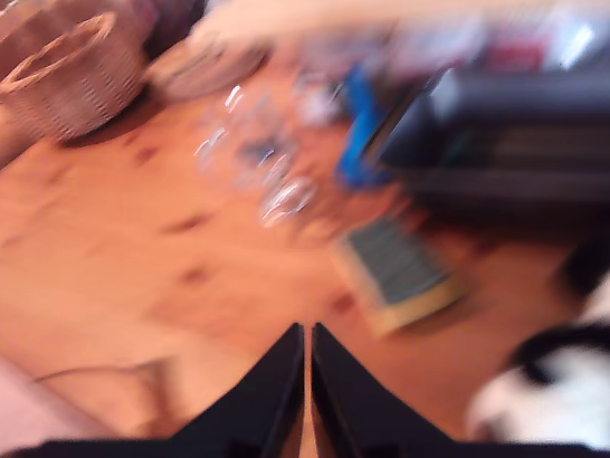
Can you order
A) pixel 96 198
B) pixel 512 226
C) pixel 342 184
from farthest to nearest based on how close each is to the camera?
pixel 96 198 > pixel 342 184 > pixel 512 226

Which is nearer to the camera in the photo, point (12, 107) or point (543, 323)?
point (543, 323)

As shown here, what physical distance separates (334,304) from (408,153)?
5.65 inches

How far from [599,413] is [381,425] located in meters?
0.156

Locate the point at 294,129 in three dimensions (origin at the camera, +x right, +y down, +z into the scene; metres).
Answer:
(-0.013, -0.120, 0.606)

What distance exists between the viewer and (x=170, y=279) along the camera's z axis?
1.598 feet

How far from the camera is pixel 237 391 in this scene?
0.094 m

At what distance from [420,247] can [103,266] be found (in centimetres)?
35.9

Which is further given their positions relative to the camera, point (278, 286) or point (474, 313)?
point (278, 286)

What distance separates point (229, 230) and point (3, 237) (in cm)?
39.1

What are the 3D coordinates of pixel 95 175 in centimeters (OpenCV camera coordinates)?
(-30.1, -7.6, 72.8)

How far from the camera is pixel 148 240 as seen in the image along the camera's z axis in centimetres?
55.3

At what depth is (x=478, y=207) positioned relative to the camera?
358mm

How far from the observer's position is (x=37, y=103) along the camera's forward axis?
826 millimetres

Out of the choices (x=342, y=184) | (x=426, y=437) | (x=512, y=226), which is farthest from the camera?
(x=342, y=184)

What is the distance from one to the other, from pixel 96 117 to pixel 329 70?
502mm

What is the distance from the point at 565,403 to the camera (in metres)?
0.201

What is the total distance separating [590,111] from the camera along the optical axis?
402 millimetres

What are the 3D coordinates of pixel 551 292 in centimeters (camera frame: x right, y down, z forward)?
(15.5, 4.0, 32.4)

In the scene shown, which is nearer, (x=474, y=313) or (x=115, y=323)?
(x=474, y=313)

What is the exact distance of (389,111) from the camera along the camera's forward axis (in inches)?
17.18

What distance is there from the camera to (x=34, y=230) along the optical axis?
2.226 feet

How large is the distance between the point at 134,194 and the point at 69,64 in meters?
0.318
